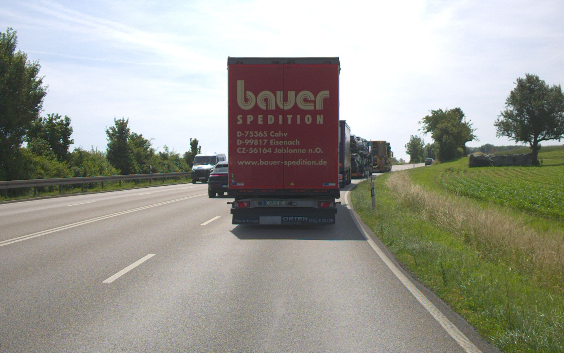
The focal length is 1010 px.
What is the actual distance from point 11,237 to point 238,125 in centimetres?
542

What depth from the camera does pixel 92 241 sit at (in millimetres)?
19531

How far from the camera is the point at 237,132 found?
22667 mm

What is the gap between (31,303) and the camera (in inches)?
431

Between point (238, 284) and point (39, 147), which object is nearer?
point (238, 284)

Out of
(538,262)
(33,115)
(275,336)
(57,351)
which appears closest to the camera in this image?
(57,351)

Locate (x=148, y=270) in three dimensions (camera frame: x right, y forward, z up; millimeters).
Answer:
(-1856, 14170, -1361)

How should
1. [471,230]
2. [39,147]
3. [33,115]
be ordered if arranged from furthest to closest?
[39,147] > [33,115] > [471,230]

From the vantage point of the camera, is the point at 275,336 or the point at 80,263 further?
the point at 80,263

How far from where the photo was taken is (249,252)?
17.2 meters

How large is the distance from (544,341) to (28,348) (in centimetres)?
421

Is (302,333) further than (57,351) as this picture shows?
Yes

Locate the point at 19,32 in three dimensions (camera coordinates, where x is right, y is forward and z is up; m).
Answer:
(-13.21, 50.95, 7.05)

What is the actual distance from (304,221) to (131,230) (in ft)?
12.7

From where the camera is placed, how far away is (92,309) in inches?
412

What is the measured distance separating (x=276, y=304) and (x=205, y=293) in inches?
47.4

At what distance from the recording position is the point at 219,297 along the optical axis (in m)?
11.3

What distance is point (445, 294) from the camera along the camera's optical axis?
1176 cm

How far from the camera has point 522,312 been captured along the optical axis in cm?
942

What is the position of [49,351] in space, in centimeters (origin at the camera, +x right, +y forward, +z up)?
(-187, 815, -144)

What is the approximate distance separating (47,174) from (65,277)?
41.4 metres

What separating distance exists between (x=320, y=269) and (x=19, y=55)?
1526 inches

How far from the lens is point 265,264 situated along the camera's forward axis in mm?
15215
